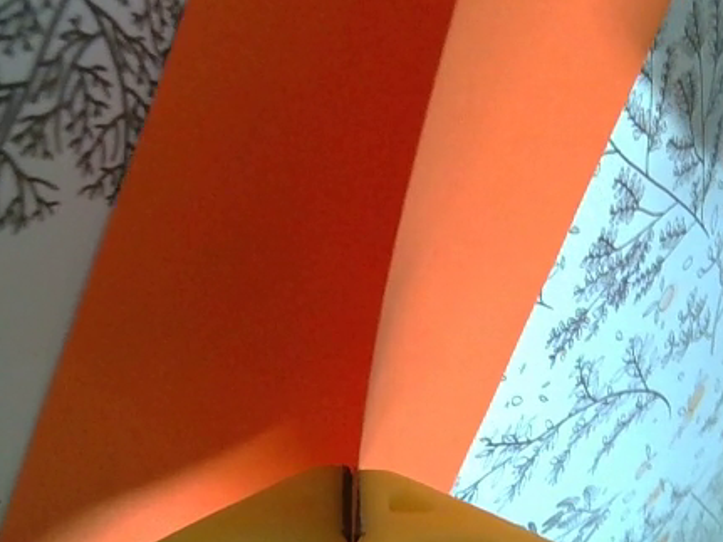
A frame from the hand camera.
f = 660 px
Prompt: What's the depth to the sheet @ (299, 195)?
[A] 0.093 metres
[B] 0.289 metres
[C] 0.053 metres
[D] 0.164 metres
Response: A

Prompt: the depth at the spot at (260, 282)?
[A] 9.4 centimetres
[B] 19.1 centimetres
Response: A

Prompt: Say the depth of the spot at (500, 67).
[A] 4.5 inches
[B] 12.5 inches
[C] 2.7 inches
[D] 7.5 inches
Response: A

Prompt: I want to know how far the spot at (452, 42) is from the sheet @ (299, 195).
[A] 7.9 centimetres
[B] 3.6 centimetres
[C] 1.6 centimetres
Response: B

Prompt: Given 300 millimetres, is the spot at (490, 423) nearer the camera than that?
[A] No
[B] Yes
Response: B

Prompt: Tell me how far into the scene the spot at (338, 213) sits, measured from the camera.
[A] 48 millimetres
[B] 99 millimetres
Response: B

